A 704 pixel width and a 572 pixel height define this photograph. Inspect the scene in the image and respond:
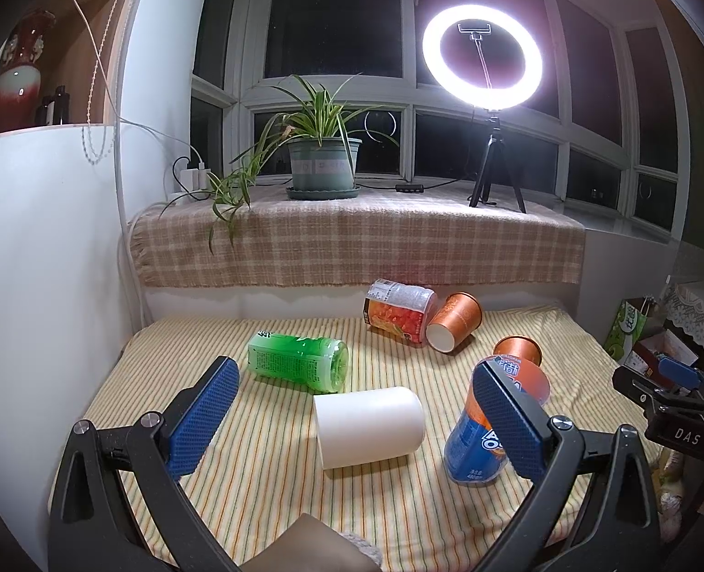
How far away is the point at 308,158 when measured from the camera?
0.485 meters

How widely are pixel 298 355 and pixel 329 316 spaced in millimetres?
194

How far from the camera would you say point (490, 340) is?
43.3cm

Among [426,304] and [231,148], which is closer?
[426,304]

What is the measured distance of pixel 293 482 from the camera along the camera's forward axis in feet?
0.721

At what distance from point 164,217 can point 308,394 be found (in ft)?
1.285

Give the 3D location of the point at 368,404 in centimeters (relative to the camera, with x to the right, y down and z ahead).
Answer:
(1.4, 10.5, 23.6)

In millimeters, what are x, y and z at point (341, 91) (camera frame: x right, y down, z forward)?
(-45, -794, 961)

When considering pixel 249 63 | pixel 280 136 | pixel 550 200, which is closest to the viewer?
pixel 280 136

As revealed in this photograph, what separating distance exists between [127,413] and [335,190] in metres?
0.503

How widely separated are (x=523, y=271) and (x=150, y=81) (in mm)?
895

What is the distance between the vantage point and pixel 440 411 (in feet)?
1.003

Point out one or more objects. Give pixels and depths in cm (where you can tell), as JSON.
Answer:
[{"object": "ring light", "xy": [483, 55]}, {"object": "potted plant", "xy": [322, 163], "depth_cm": 48.6}, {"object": "white cup", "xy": [369, 427], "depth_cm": 22.0}, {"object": "white wall", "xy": [45, 266]}, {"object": "striped cloth", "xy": [242, 509], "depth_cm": 18.4}, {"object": "green cup", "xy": [298, 360], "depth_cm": 31.8}]

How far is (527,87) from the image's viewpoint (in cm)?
39.8

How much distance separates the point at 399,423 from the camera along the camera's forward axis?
226 millimetres

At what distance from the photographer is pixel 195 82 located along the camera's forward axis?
1.876ft

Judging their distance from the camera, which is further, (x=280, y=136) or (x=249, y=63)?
(x=249, y=63)

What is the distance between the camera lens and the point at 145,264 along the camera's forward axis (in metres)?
0.439
